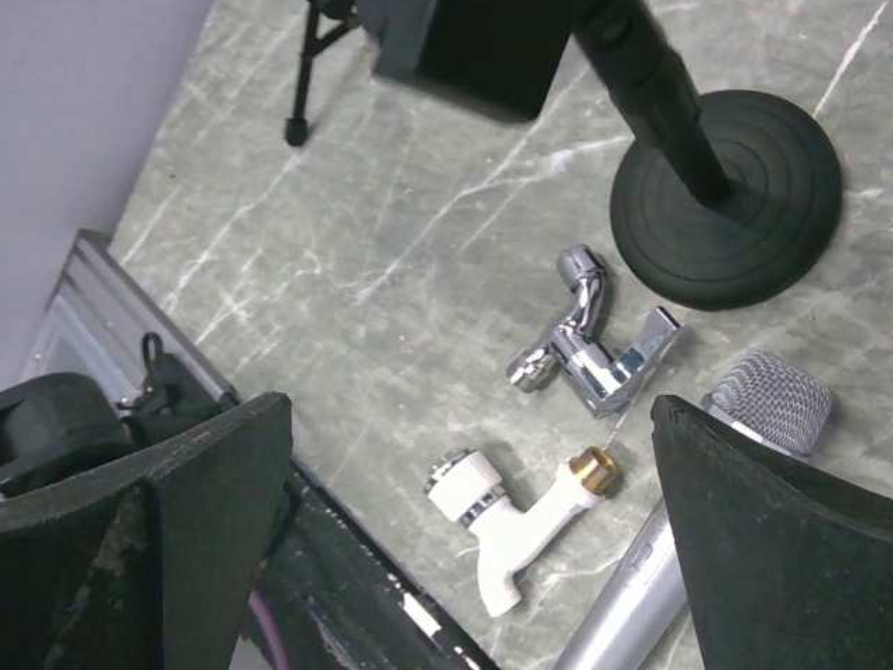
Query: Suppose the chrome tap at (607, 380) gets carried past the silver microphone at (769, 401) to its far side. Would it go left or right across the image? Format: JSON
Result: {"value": "right"}
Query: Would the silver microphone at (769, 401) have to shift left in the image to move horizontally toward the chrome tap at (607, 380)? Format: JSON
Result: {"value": "yes"}
